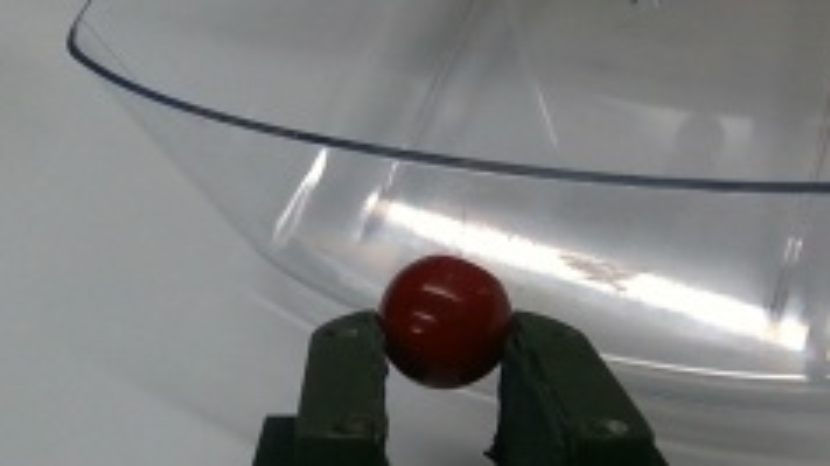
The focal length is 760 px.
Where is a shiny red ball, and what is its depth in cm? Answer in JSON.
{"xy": [443, 320], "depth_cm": 8.6}
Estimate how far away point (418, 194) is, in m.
0.16
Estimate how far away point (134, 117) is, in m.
0.20
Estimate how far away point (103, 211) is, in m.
0.19
